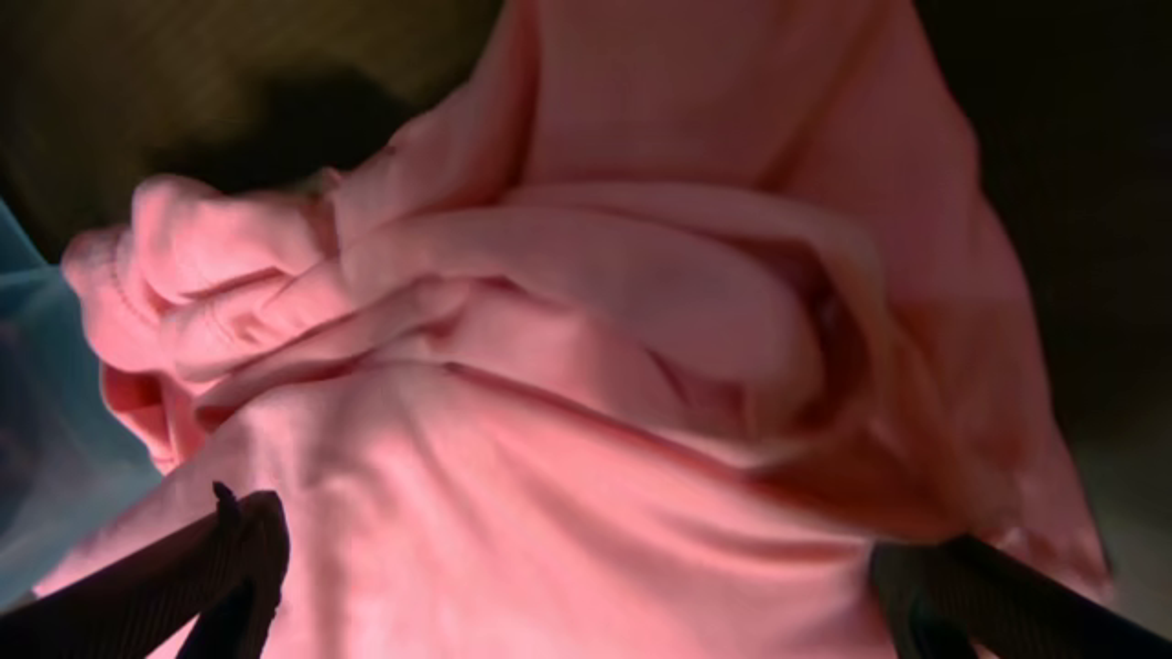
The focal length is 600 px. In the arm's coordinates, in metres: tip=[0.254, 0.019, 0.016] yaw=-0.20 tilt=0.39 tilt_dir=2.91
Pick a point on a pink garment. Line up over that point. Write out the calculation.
Pink garment: at (605, 368)
Where the gripper would land: (599, 510)
Offset right in the picture ≈ 0.000 m
Offset up in the picture ≈ 0.026 m
Picture right, in the arm's axes = (cos(yaw), sin(yaw)) = (cos(-0.20), sin(-0.20)) = (0.980, -0.199)
Picture up, in the arm's axes = (-sin(yaw), cos(yaw)) = (0.199, 0.980)
Move = offset right × picture right + offset up × picture up = 0.000 × (0.980, -0.199) + 0.026 × (0.199, 0.980) = (0.005, 0.025) m
Goal = tip + move = (0.254, 0.019) + (0.005, 0.025) = (0.259, 0.044) m
Length of the move = √(0.005² + 0.025²) = 0.025 m
Lined up before the move (within 0.02 m)? 0.025 ≥ 0.02, so no
